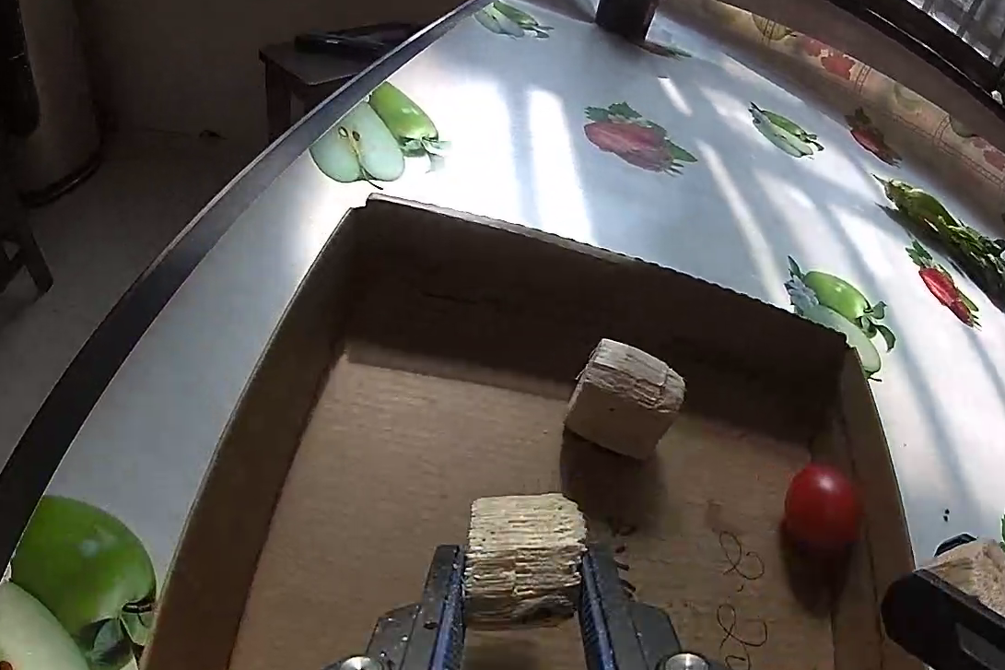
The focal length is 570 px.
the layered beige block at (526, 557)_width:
23 mm
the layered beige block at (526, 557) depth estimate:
110 mm
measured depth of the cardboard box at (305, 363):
165 mm
